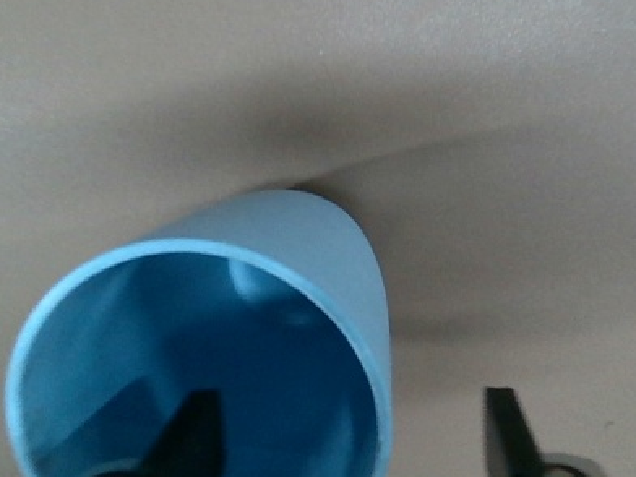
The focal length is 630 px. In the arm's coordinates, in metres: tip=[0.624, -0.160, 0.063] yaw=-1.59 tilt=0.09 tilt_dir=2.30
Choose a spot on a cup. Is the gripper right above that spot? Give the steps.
Cup: pixel (296, 315)
Spot straight below the gripper: (352, 414)
Gap right in the picture ~ -0.028 m
Gap up in the picture ~ 0.001 m
Picture right, in the arm's axes = (cos(yaw), sin(yaw)) = (cos(-1.59), sin(-1.59)) = (-0.019, -1.000)
Picture up, in the arm's axes = (-sin(yaw), cos(yaw)) = (1.000, -0.019)
Move = gap right * picture right + gap up * picture up = -0.028 * (-0.019, -1.000) + 0.001 * (1.000, -0.019) = (0.002, 0.028) m
Goal = tip + move = (0.624, -0.160) + (0.002, 0.028) = (0.626, -0.132) m
Distance to move = sqrt(0.002**2 + 0.028**2) = 0.028 m
Lined up (within 0.02 m)? 0.028 >= 0.02, so no
